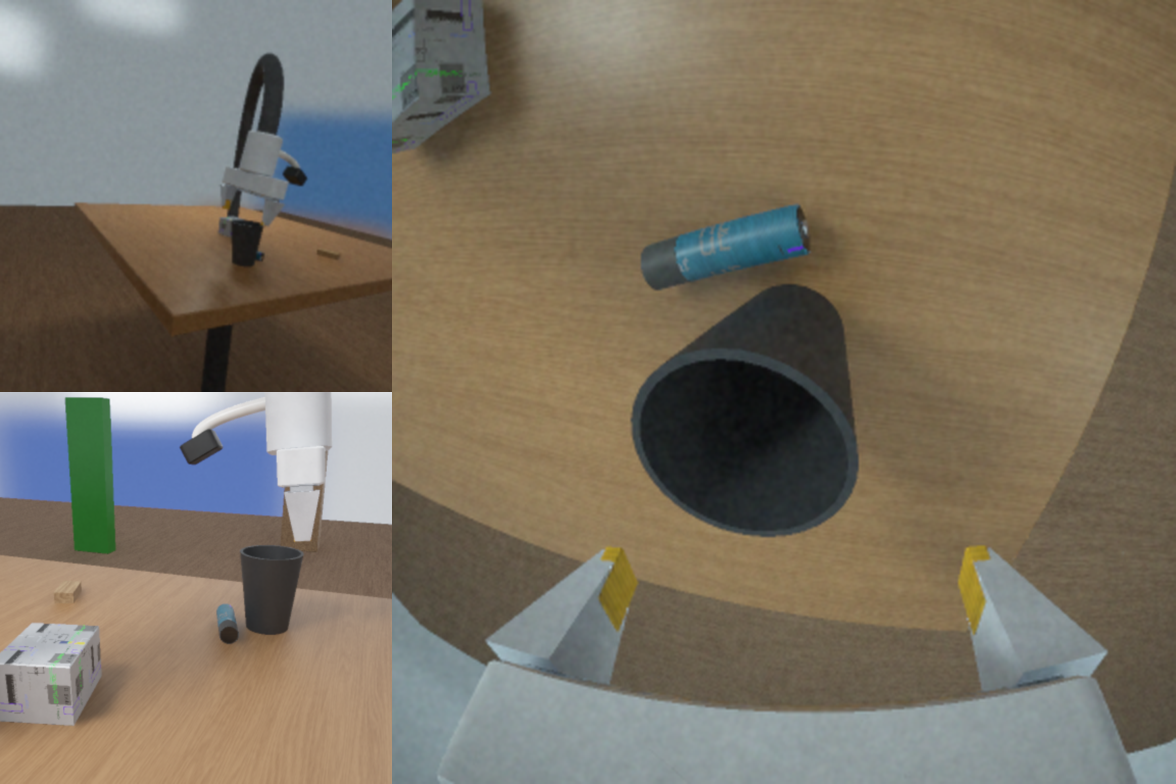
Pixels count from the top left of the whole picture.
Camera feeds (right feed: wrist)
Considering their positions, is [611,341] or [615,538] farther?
[615,538]

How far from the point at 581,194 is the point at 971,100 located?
0.583 feet

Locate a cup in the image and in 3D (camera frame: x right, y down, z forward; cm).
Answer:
(755, 418), at (-1.2, 1.1, 18.8)

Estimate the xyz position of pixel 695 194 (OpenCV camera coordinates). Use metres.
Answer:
(-0.040, -0.085, 0.178)

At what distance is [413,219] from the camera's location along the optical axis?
8.23 inches

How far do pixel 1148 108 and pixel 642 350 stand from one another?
0.269 metres

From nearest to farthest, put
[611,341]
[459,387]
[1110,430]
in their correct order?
1. [611,341]
2. [459,387]
3. [1110,430]

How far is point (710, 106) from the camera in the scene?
15.7cm

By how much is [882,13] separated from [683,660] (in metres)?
2.339

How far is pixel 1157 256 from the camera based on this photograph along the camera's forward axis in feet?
2.081

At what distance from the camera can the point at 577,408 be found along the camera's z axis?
0.255 meters

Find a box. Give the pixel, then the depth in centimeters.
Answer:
[442, 96], 13.5 centimeters

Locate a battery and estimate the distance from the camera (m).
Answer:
(726, 247), 0.167 m

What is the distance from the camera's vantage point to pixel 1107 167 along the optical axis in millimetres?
134

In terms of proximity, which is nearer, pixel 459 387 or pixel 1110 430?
pixel 459 387

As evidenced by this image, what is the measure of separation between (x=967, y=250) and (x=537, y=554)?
1.982 meters

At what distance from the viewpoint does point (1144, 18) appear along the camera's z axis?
9.2 centimetres

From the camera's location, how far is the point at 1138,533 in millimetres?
999

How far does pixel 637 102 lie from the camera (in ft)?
0.525

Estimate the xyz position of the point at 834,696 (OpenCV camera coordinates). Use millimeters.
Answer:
(209, 1495, 1828)
